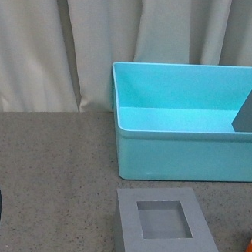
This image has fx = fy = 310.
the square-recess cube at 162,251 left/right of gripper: Right
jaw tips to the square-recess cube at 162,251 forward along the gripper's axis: 4.5 in
